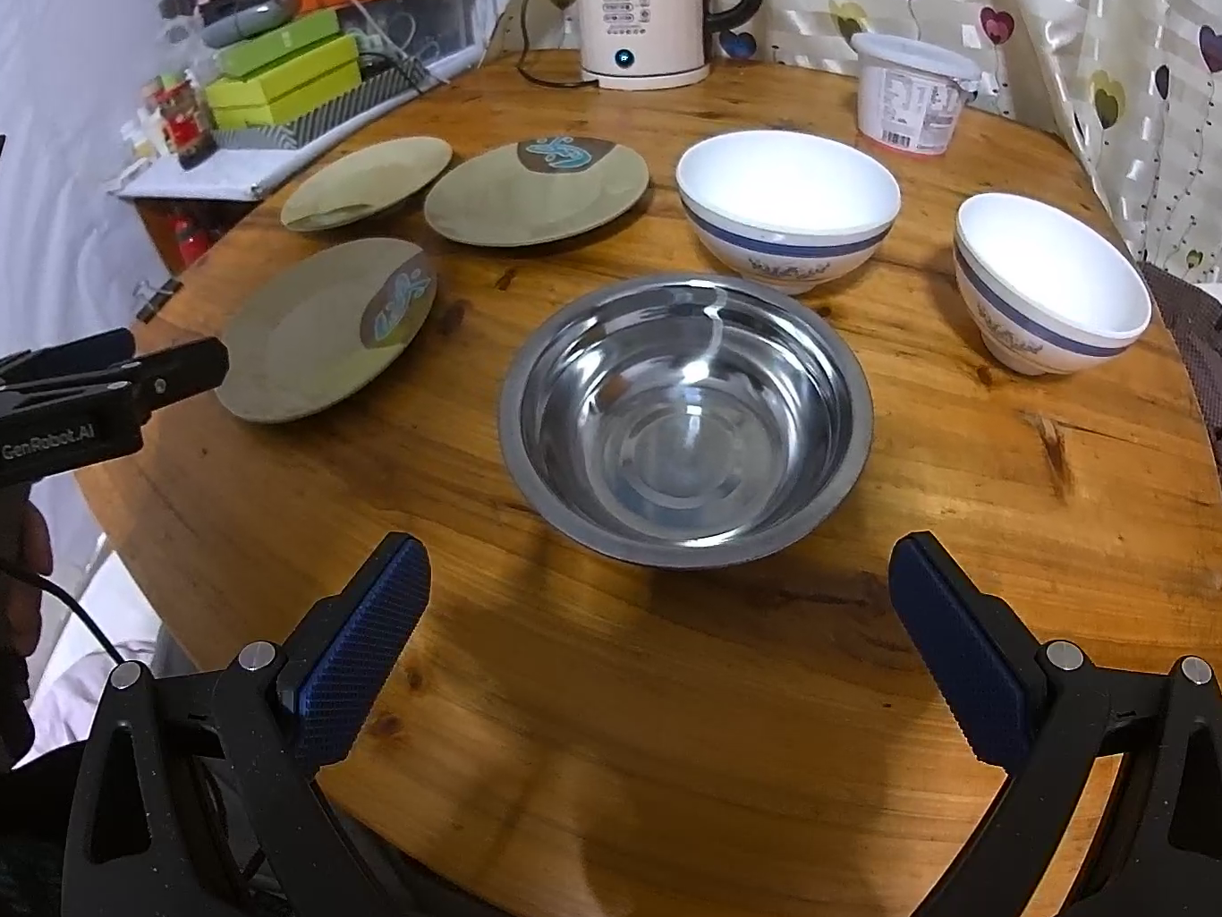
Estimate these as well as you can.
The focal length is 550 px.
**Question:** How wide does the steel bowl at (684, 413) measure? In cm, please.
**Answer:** ~12.7 cm

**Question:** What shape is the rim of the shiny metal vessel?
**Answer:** Round, or circular

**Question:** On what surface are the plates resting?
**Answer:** The plates are resting on a brown wooden table.

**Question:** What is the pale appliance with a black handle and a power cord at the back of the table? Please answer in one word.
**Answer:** Kettle

